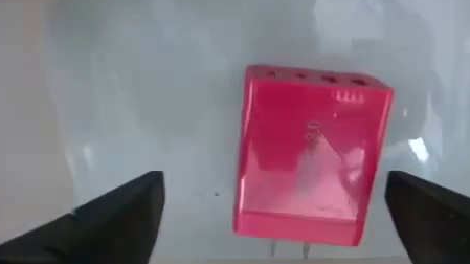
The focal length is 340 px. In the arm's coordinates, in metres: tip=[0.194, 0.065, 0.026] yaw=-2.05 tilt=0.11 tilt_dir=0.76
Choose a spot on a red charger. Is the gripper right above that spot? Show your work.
Red charger: pixel (312, 154)
Where the gripper would land: (275, 184)
Error right in the image ≈ 0.011 m
Error up in the image ≈ 0.012 m
Image right, in the arm's axes = (cos(yaw), sin(yaw)) = (cos(-2.05), sin(-2.05)) = (-0.461, -0.887)
Image up, in the arm's axes = (-sin(yaw), cos(yaw)) = (0.887, -0.461)
Move = error right × image right + error up × image up = 0.011 × (-0.461, -0.887) + 0.012 × (0.887, -0.461) = (0.006, -0.015) m
New position = tip + move = (0.194, 0.065) + (0.006, -0.015) = (0.200, 0.050) m
Length of the move = √(0.006² + (-0.015)²) = 0.016 m
Lined up (within 0.02 m)? 0.016 < 0.02, so yes
